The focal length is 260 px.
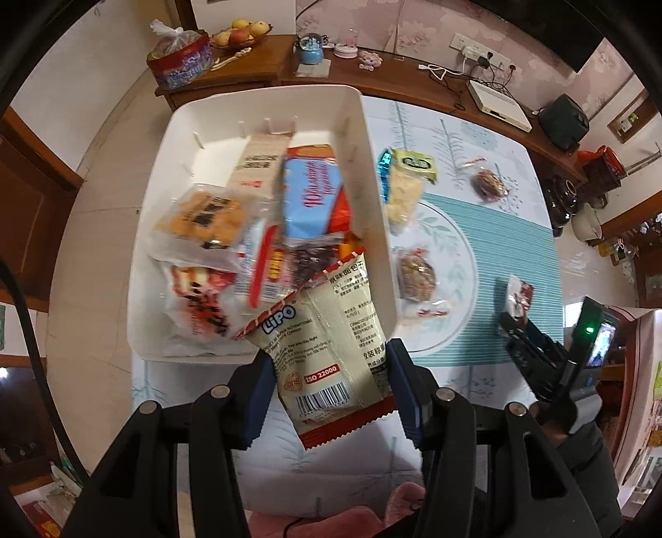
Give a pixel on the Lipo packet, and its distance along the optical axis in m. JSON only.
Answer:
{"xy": [327, 356], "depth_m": 0.106}

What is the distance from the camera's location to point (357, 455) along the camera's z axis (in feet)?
0.81

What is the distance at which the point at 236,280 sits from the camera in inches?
9.10

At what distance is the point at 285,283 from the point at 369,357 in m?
0.14

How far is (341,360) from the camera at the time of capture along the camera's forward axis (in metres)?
0.11

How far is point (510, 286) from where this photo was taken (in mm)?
276

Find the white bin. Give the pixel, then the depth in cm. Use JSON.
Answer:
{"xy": [372, 199], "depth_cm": 23.7}

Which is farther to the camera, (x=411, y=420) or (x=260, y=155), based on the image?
(x=260, y=155)

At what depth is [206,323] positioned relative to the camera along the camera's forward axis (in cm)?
20.8

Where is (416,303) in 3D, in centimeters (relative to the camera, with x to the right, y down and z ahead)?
(10.2, 2.7, 28.7)

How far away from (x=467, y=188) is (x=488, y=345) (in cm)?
23.1

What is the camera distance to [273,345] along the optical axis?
0.11 metres

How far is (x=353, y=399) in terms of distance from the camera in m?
0.11

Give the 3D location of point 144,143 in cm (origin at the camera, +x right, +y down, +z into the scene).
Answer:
(-107.2, -79.5, 103.7)

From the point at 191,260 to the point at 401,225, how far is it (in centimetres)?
22.7

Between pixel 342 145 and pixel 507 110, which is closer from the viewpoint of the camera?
pixel 342 145

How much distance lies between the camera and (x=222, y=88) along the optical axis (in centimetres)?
64.9

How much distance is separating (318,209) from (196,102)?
0.24 m

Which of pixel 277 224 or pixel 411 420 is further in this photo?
pixel 277 224
